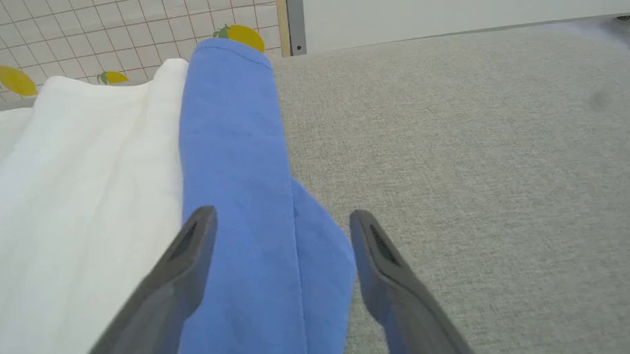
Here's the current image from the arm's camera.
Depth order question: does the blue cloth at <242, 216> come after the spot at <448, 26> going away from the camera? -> no
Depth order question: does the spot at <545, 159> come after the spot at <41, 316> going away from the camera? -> yes
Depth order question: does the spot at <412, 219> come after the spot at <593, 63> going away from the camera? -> no
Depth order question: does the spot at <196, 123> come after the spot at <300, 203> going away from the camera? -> yes
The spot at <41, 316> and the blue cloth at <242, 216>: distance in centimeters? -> 10 centimetres
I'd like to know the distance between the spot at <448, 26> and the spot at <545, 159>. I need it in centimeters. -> 95 centimetres
